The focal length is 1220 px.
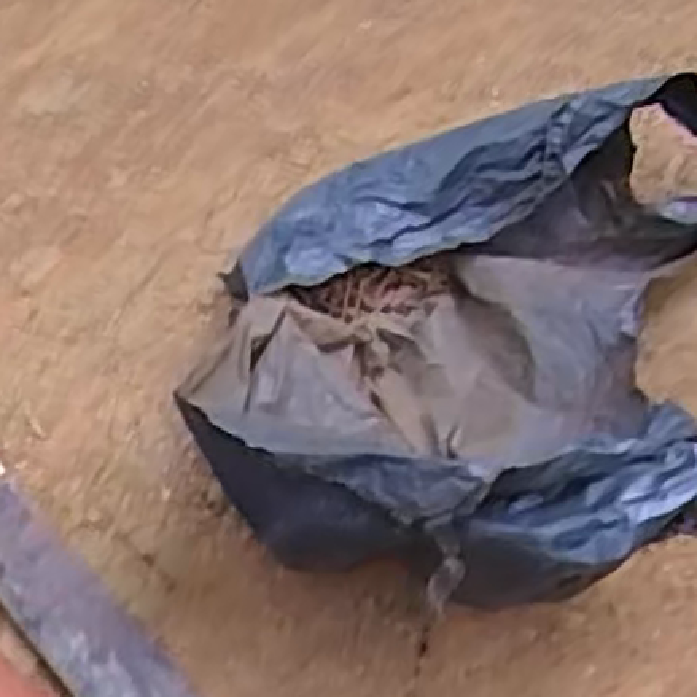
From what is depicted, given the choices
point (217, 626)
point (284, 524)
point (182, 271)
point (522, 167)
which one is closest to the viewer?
point (284, 524)

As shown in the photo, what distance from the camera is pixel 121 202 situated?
69.1 cm

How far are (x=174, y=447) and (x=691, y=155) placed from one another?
0.316 metres

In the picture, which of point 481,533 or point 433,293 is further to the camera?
point 433,293

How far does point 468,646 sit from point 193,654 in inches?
4.44

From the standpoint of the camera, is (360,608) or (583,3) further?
(583,3)

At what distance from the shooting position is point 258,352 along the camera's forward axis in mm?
529

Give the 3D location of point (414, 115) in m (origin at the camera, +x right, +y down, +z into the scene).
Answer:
(0.039, -0.137, 0.710)

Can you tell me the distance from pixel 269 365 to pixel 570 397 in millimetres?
132

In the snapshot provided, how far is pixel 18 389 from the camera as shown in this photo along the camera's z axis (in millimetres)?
605

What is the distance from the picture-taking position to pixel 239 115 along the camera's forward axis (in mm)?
731

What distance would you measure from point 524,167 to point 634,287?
79mm

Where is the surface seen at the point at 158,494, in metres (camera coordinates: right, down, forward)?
(-0.085, 0.065, 0.553)

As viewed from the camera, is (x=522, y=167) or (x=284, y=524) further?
(x=522, y=167)

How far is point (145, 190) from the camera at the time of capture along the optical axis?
2.287 feet

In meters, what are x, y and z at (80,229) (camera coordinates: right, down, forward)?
(-0.149, -0.066, 0.681)

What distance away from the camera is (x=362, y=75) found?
733mm

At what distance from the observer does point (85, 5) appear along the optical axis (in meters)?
0.828

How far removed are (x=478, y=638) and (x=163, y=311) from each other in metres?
0.239

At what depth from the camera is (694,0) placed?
2.377ft

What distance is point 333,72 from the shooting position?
2.423ft

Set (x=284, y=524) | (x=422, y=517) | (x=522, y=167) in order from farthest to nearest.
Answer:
(x=522, y=167) → (x=284, y=524) → (x=422, y=517)

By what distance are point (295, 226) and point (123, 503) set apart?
0.147 metres
